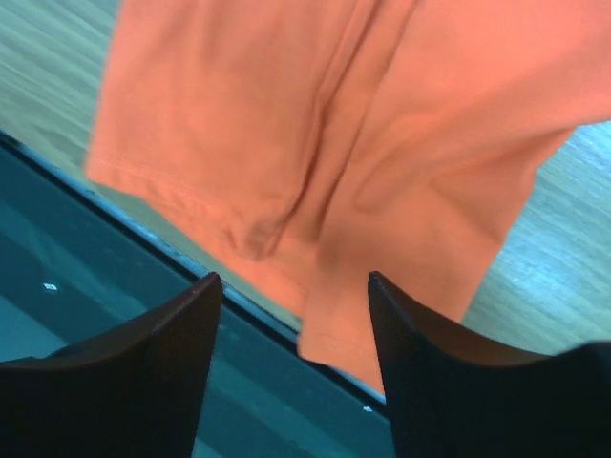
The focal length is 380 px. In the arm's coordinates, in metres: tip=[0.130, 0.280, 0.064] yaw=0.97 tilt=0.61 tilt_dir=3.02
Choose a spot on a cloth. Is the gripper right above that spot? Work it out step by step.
Cloth: at (327, 142)
Going straight down, the gripper lands at: (325, 239)
Offset right in the picture: about 0.001 m
Offset up in the picture: about 0.048 m
Picture right, in the arm's axes = (cos(yaw), sin(yaw)) = (cos(0.97), sin(0.97)) = (0.565, 0.825)
Picture up, in the arm's axes = (-sin(yaw), cos(yaw)) = (-0.825, 0.565)
Move = offset right * picture right + offset up * picture up = 0.001 * (0.565, 0.825) + 0.048 * (-0.825, 0.565) = (-0.039, 0.028) m
New position = tip + move = (0.130, 0.280) + (-0.039, 0.028) = (0.091, 0.308) m
Length of the move = sqrt((-0.039)^2 + 0.028^2) = 0.048 m
Lined up (within 0.02 m)? 0.048 >= 0.02, so no
